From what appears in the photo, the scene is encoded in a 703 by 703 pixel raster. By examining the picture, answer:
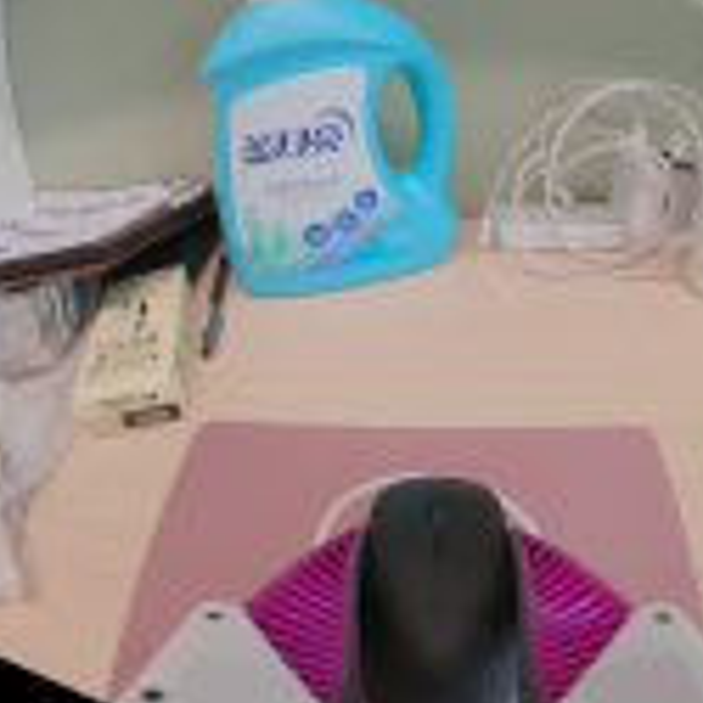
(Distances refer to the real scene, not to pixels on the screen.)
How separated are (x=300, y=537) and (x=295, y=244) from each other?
20.7 centimetres

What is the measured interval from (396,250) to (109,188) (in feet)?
1.154

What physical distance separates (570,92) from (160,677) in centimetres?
45.6

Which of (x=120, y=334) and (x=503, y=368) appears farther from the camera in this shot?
(x=120, y=334)

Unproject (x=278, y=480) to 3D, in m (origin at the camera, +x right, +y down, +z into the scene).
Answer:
(-0.039, 0.066, 0.247)

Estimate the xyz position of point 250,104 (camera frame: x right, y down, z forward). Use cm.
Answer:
(-7.1, -15.9, 28.7)

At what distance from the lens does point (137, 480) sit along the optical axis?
258 millimetres

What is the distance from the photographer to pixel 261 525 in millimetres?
227

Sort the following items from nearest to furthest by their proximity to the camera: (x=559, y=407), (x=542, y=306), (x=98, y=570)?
(x=98, y=570) < (x=559, y=407) < (x=542, y=306)

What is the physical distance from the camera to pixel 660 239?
34.1 centimetres

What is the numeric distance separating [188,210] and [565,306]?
308 millimetres

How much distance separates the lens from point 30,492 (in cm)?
25.4

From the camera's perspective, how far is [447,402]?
27.5 cm

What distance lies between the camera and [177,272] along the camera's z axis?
0.371 meters

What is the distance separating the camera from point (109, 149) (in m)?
0.459

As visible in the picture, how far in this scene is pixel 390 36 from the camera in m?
0.274

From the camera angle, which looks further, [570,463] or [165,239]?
[165,239]

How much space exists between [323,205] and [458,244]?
14.0 cm

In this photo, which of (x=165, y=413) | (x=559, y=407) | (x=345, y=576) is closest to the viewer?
(x=345, y=576)

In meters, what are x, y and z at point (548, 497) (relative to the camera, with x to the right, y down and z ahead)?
(0.092, 0.071, 0.216)

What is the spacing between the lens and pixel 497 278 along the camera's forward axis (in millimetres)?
365

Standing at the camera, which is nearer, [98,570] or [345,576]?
[345,576]

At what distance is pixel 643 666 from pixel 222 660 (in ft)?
0.274
